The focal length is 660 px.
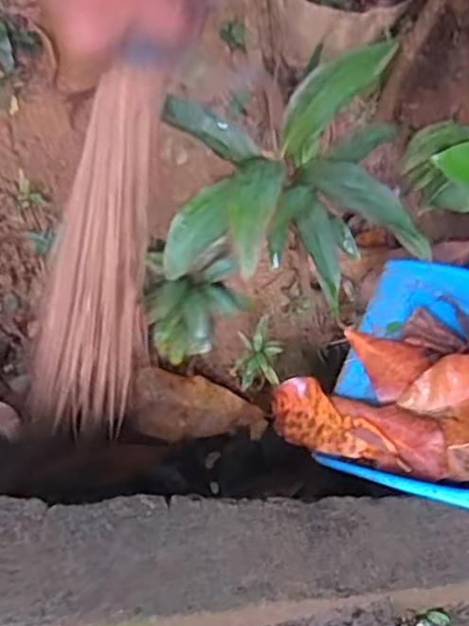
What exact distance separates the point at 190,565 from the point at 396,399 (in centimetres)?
34.1

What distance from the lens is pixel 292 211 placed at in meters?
0.545

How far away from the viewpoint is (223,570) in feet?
1.900

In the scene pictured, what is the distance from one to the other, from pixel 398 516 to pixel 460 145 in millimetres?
382

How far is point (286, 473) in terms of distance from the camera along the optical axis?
91.4cm

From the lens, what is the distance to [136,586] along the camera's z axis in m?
0.546

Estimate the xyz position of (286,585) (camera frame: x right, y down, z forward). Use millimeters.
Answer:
(46, 255, 590)

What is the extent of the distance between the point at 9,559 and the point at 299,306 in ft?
1.828

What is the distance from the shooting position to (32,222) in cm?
98.8

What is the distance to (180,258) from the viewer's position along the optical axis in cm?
54.6

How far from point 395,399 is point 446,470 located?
0.112 m

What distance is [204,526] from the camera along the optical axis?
0.598m

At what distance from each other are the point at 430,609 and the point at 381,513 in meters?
0.207

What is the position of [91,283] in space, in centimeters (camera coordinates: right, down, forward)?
(-11.9, -1.8, 62.9)

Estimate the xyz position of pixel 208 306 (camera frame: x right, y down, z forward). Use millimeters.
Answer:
(-22, -1, 683)

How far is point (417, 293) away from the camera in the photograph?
0.852 meters

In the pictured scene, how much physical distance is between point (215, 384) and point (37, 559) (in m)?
0.459

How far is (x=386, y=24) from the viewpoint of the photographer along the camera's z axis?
2.981ft
